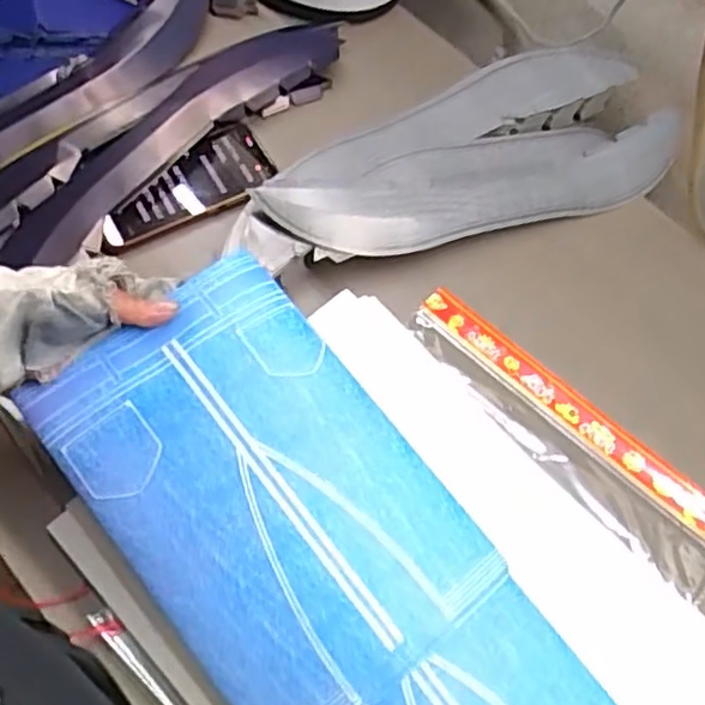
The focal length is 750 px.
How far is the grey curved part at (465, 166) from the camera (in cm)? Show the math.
Opposite edges: (252, 199), (672, 109)
True size ≈ 38.4 cm
Size in pixels = √((672 − 252)² + (199 − 109)²) = 430 px
Distance = focal length × true size / size in pixels = 750 × 38.4 / 430 = 67.0 cm
